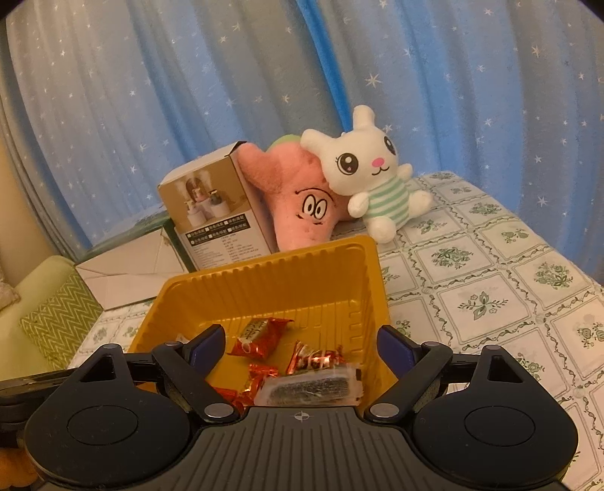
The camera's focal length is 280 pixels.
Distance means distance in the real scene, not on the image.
Q: distance between the point at (208, 88) and the point at (151, 94)?
Answer:
20.3 cm
Q: distance between the point at (347, 221) and the point at (358, 373)?
Answer:
29.8 cm
Q: distance between the point at (406, 63) and the point at (322, 241)?
Answer:
39.2 cm
Can you tell how far the point at (347, 221) is from the camera?
Answer:
47.0 cm
When you look at this photo, can you tell me which of the two, the point at (406, 63) or the point at (177, 298), is positioned farther away from the camera that took it?
Answer:
the point at (406, 63)
Checking: how far is the point at (358, 373) from my camera right now?
Answer:
22.3 cm
